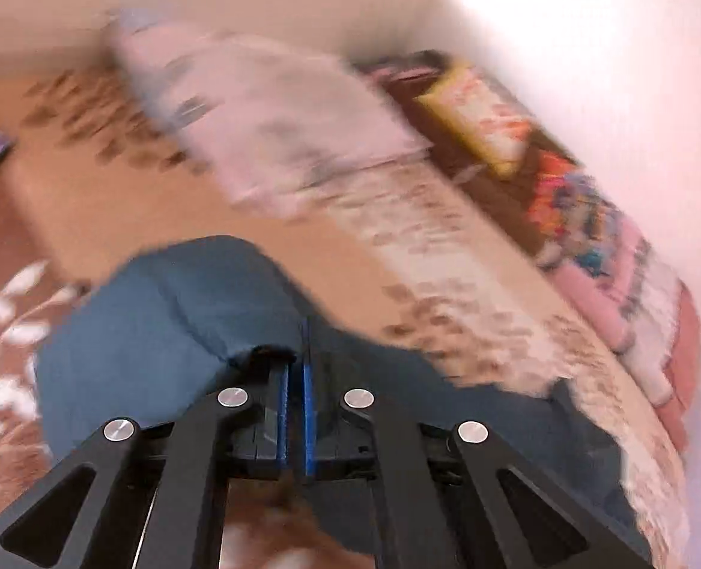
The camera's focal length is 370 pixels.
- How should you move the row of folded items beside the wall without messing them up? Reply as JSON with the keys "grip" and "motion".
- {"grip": "support each folded item from underneath and hold it gently", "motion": "lift one at a time, slowly and level, so it stays folded"}
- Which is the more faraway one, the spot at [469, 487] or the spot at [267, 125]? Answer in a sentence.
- Given the spot at [469, 487] and the spot at [267, 125], the farther one from the lens is the spot at [267, 125].
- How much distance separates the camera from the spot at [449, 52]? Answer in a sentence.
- Looking through the camera, the spot at [449, 52] is about 129.1 centimetres away.
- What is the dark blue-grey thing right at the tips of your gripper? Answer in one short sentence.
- It is a piece of soft fabric, possibly a garment.
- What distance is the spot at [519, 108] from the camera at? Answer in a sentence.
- The spot at [519, 108] sits 120.5 centimetres from the camera.
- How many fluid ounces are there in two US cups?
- 16 US fluid ounces
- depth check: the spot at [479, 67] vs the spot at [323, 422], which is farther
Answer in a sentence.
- Depth comparison of the spot at [479, 67] and the spot at [323, 422]: the farther is the spot at [479, 67].
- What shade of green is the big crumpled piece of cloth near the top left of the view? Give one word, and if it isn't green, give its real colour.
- Pink
